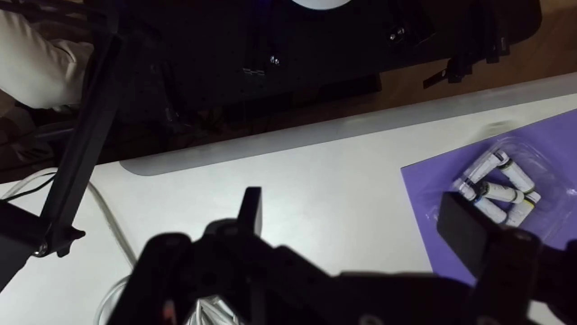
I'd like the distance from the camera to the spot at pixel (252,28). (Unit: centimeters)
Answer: 53.1 centimeters.
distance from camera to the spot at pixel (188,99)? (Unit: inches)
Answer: 21.6 inches.
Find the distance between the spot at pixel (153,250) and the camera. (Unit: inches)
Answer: 4.0 inches.
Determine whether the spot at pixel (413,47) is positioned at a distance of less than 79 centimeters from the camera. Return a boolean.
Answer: True
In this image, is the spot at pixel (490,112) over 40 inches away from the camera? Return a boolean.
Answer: False
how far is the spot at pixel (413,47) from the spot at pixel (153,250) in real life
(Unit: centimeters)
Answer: 54.2 centimeters.
